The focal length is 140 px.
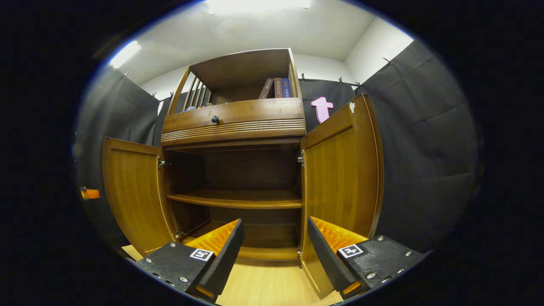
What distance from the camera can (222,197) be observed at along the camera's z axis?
0.532m

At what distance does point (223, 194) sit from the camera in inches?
23.75

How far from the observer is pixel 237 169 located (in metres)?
0.819

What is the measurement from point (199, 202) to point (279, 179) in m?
0.475

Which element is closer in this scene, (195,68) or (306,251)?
(306,251)

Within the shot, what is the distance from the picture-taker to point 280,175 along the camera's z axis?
2.600ft

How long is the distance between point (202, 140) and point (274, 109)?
273 mm

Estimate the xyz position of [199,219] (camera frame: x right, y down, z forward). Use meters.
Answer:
(-0.457, 0.444, 0.667)

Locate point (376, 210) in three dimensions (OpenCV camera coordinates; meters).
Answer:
(0.116, 0.069, 0.109)

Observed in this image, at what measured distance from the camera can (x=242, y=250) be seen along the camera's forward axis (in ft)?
1.533

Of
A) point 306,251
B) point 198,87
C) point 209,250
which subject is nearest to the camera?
point 209,250

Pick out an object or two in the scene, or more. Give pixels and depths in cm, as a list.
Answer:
- shoe cabinet (238,170): 81.8 cm
- drawer (233,119): 42.9 cm

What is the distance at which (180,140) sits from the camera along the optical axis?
424 millimetres

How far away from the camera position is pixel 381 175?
11.3cm

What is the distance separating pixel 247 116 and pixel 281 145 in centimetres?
16.1

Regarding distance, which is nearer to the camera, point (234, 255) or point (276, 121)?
point (234, 255)

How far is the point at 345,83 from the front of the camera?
42.03 inches

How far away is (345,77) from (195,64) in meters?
2.152
